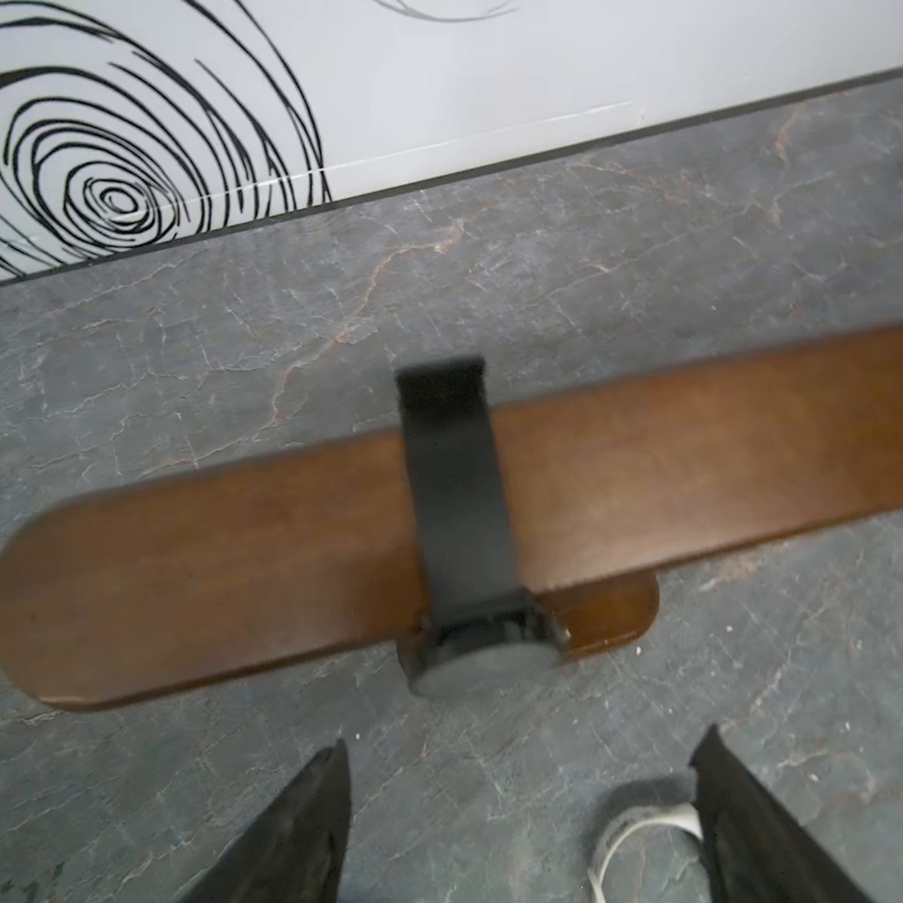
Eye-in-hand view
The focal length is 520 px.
In top-left-origin pixel coordinates, is the y of the black watch at x=459, y=487 minus the y of the white watch at x=652, y=815 positive or negative?
Answer: negative
Using a camera frame where z increases straight out from the lens, is the z value of the white watch at x=652, y=815 smaller than that of the black watch at x=459, y=487?
Answer: no
A bar sliding in from the right side of the image would reach which one last, the white watch at x=652, y=815 or the black watch at x=459, y=487?
Answer: the black watch
Applying a synthetic depth-of-field filter focused right near the lens, which would lose less detail, the black watch at x=459, y=487 or the white watch at x=652, y=815?
Answer: the black watch
Seen from the wrist camera, if the arm fetches the white watch at x=652, y=815 and brings it back to the gripper's starting point, is the trip out a move to the left?
Answer: no
